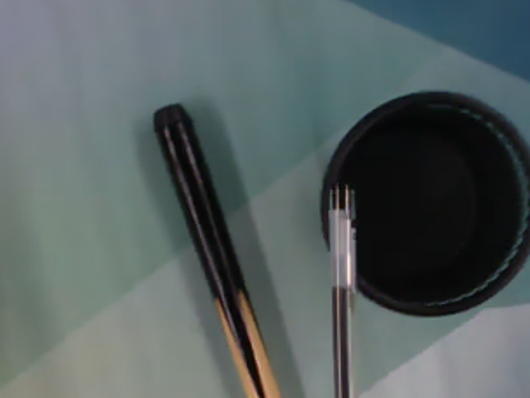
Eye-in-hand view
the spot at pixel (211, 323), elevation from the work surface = 0.0 inches.
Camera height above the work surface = 16.2 inches.
